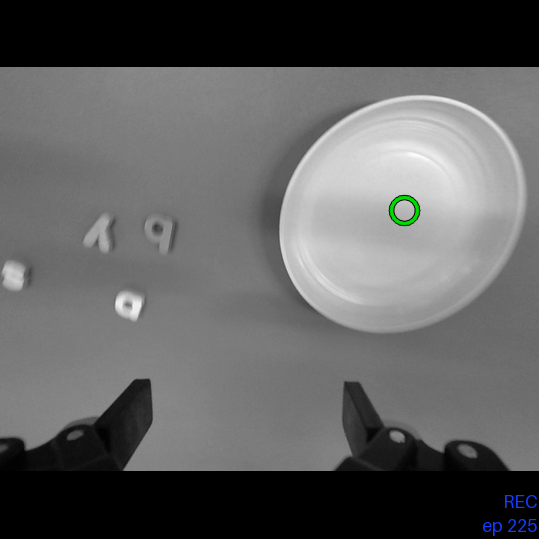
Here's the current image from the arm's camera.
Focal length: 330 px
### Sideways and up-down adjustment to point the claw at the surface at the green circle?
Right: 0.13 m, then up: 0.10 m.

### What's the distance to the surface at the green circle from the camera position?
Approx. 0.28 m.

